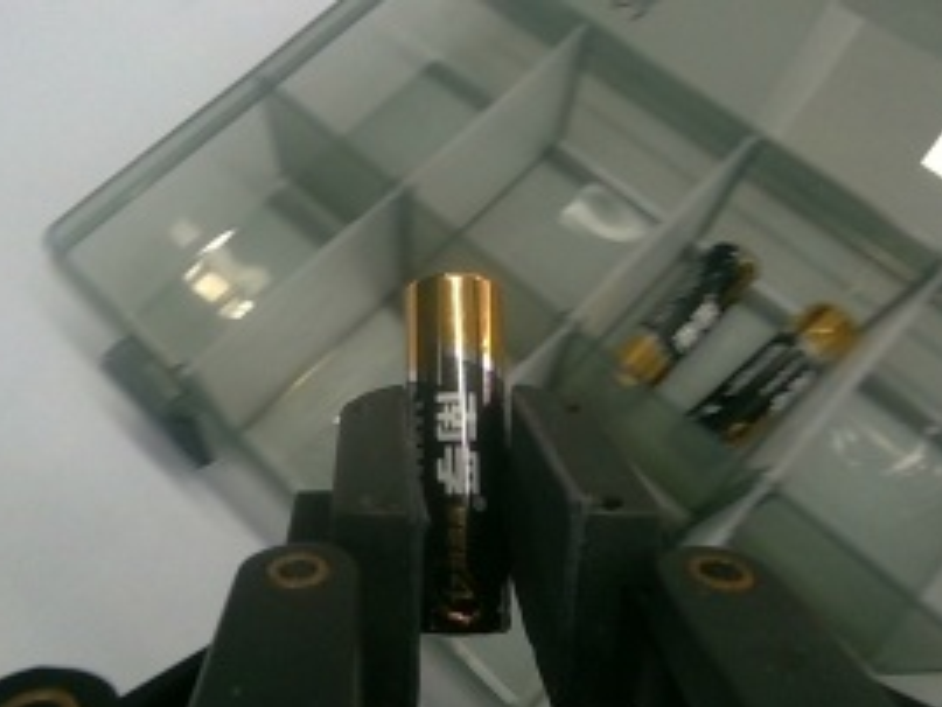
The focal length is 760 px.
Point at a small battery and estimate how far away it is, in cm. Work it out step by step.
Pixel: (453, 302)
Opposite edges: (453, 274), (459, 631)
Apparent size = sqrt((459 - 453)^2 + (631 - 274)^2) = 357 px
Real size: about 4.5 cm
Distance = focal length * real size / apparent size = 760 * 4.5 / 357 = 9.6 cm
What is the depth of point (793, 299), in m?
0.194
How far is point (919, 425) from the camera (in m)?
0.184
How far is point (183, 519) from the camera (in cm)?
18.7
